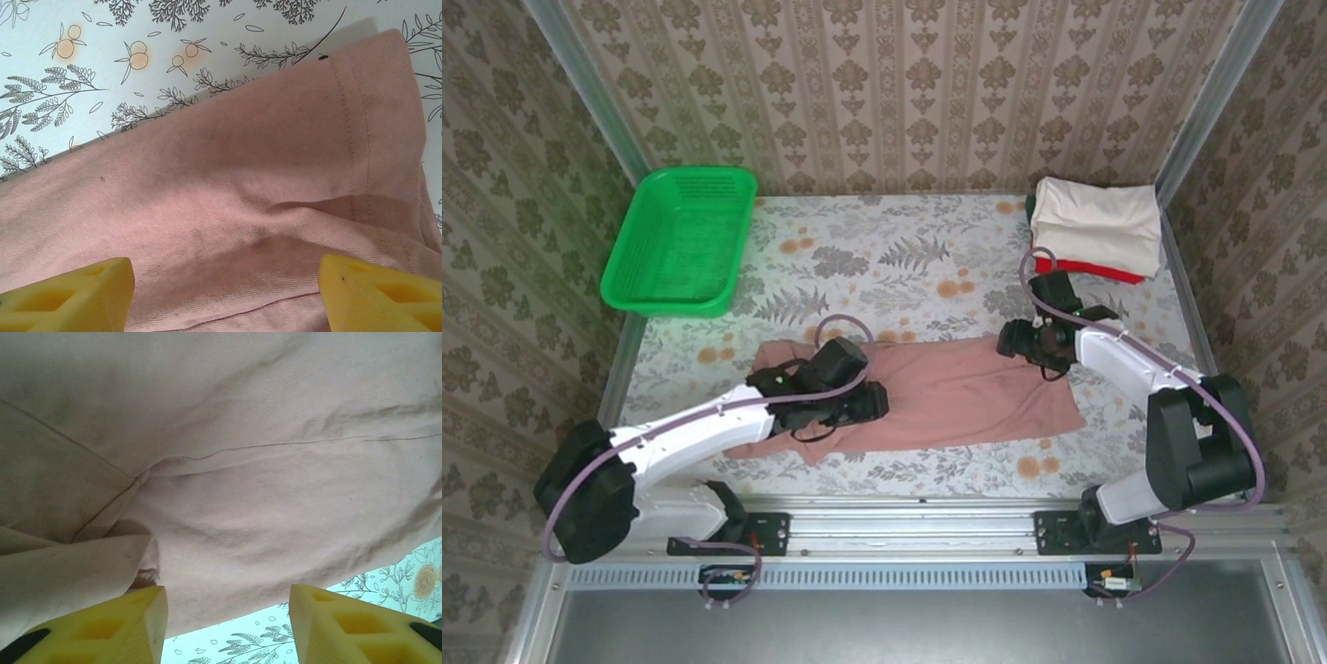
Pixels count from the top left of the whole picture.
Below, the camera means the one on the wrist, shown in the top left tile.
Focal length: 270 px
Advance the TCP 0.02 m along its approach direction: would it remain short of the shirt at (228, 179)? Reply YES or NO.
YES.
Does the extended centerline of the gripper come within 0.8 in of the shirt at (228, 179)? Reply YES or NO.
YES.
